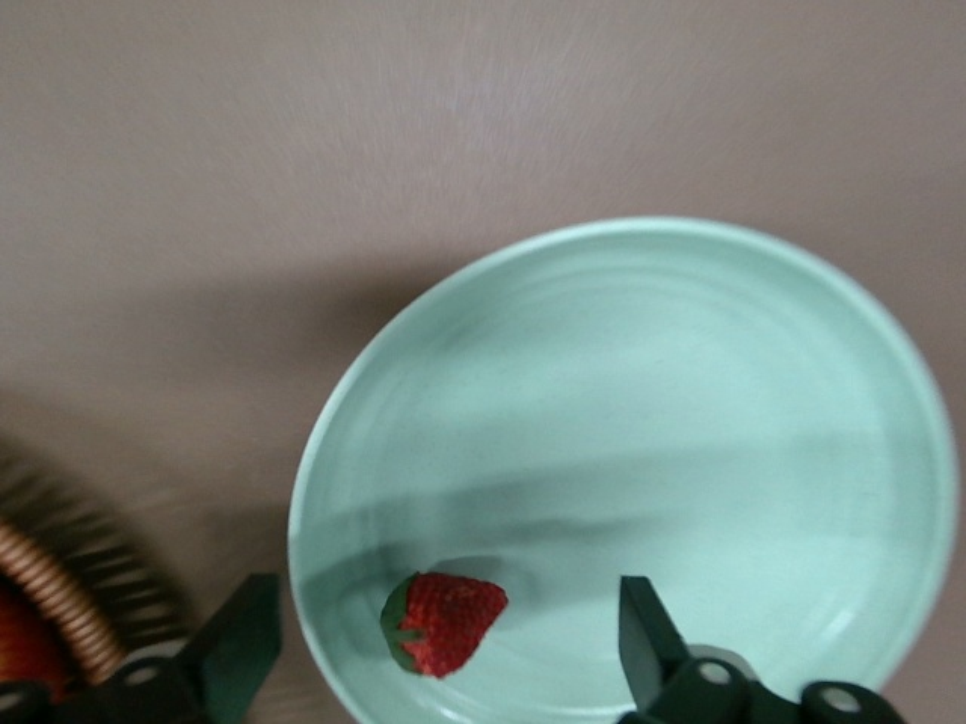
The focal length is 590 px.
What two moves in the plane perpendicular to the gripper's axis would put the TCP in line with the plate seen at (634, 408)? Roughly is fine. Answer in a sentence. Depth aside, aligning with the plate seen at (634, 408) needs a move of 6 cm to the right and 5 cm up.
